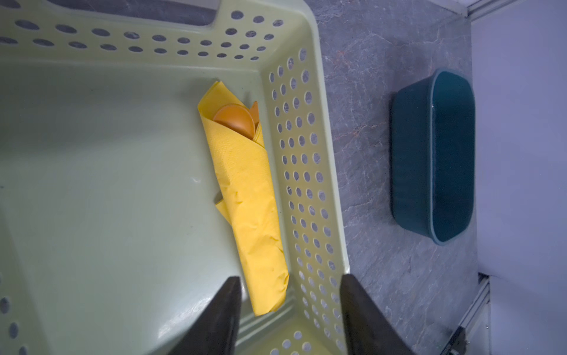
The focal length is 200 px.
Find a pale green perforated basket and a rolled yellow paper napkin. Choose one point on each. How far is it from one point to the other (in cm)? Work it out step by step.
Pale green perforated basket: pixel (303, 172), depth ≈ 17.7 cm
Rolled yellow paper napkin: pixel (245, 190), depth ≈ 17.4 cm
Offset across the image ≈ 5.3 cm
Depth offset = 17.7 - 17.4 = 0.3 cm
Distance = sqrt(offset across the image^2 + depth offset^2) = sqrt(5.3^2 + 0.3^2) = 5.3 cm
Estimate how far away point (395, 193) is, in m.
0.318
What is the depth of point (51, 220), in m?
0.129
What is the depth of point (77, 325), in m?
0.138
